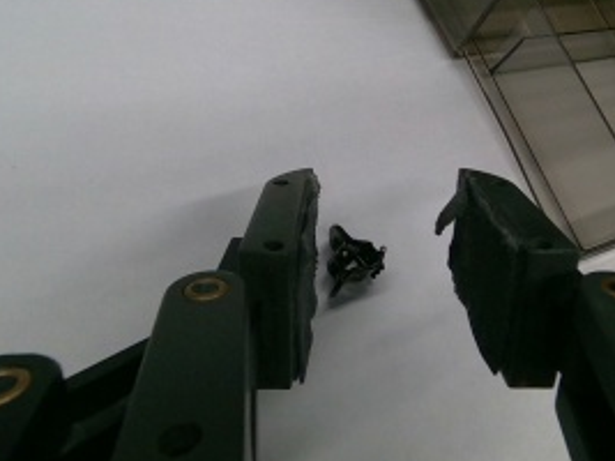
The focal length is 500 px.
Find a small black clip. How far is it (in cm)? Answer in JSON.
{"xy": [358, 259], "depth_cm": 11.3}
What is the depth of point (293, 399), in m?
0.104
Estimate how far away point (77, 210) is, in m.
0.105
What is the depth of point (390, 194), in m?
0.134
